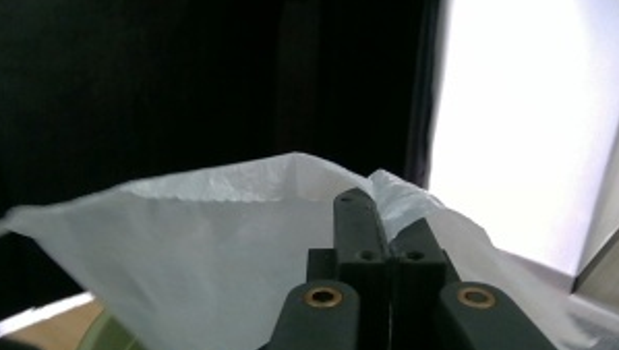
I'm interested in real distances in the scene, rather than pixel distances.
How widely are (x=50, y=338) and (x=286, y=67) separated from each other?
1.219 meters

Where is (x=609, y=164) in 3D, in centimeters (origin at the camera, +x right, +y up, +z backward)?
(106.8, 3.7, -154.4)

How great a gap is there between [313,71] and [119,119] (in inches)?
27.77

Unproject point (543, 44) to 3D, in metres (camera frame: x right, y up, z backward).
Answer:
(0.828, 0.461, -1.570)

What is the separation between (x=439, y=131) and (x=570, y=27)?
2.044 feet

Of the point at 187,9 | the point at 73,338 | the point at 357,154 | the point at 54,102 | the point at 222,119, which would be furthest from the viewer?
the point at 357,154

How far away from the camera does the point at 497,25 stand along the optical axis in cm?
165.6

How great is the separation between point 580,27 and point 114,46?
1448 millimetres

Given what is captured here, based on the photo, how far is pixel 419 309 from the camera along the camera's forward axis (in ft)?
0.246

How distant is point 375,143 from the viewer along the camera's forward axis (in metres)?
1.630

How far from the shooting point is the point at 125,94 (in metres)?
1.249

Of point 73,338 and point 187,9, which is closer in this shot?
point 73,338

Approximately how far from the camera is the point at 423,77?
4.947 feet

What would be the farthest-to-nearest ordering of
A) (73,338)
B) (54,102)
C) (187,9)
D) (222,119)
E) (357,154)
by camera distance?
1. (357,154)
2. (222,119)
3. (187,9)
4. (54,102)
5. (73,338)

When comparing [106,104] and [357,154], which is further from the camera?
[357,154]

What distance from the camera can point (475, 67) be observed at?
175.8cm

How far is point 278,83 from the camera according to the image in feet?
5.199

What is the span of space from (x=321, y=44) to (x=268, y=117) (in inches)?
12.81

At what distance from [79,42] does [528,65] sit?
4.738ft

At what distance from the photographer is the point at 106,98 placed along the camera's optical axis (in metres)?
1.220

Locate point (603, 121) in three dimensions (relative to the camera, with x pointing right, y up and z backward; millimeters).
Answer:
(1011, 185, -1500)

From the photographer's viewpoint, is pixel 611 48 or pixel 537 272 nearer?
pixel 611 48

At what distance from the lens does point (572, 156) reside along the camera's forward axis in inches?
62.56
